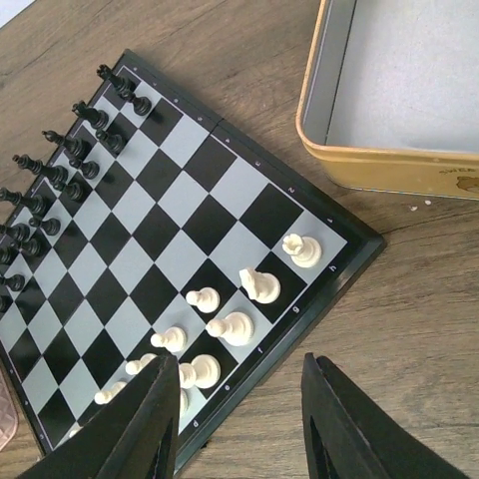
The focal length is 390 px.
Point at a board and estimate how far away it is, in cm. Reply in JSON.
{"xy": [194, 205], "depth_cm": 27.3}
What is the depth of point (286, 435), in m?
0.228
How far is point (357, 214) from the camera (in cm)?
23.5
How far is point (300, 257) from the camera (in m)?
0.219
